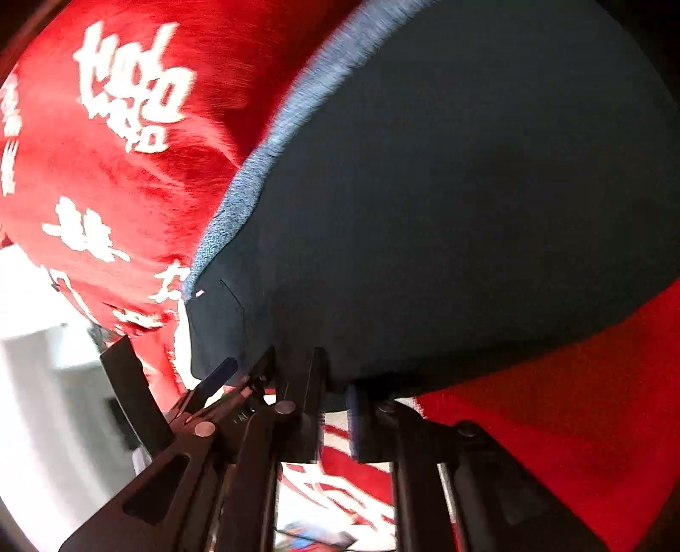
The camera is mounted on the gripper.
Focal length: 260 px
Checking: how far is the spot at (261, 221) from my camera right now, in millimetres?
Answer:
Around 183 millimetres.
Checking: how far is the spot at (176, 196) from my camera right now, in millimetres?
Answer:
Around 268 millimetres.
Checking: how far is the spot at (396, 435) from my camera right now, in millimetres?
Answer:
Around 69 millimetres.
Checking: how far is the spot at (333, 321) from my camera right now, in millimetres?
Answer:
Around 137 millimetres.
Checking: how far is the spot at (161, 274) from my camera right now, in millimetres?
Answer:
Around 483 millimetres.
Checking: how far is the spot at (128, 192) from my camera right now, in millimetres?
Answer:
Around 230 millimetres.
